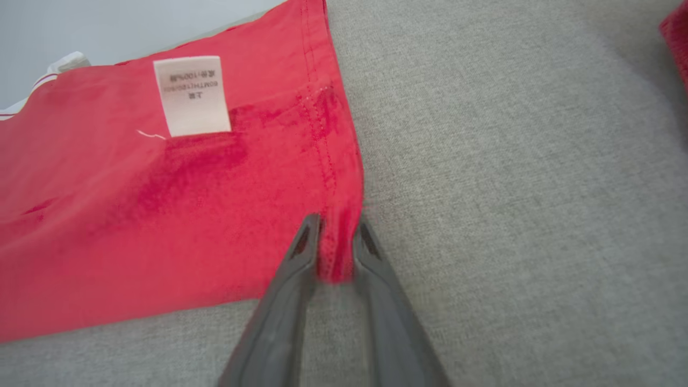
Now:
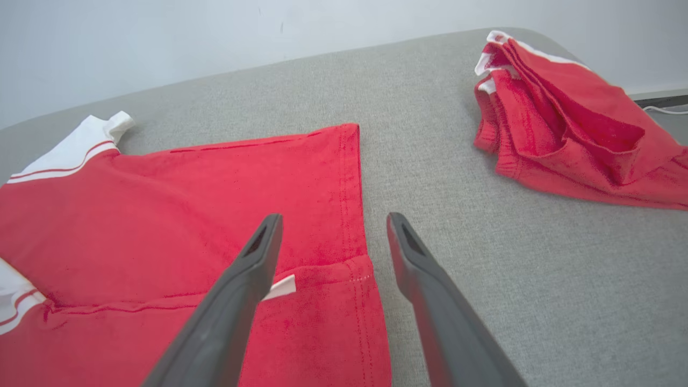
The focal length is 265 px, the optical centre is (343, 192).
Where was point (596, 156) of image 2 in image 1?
out of view
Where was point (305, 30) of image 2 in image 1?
out of view
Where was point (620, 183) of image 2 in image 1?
out of view
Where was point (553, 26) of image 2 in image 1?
out of view
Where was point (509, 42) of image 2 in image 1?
out of view
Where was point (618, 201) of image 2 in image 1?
out of view
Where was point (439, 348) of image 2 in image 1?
on the gripper
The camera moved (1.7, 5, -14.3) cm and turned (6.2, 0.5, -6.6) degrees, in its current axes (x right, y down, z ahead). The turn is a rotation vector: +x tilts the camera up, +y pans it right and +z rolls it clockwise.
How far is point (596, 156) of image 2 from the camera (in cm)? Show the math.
Same point in image 1: out of view, so can't triangulate
Depth by eye ~ 17.5 cm
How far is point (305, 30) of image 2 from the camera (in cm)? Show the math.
Same point in image 1: out of view, so can't triangulate
Depth by eye ~ 51.7 cm
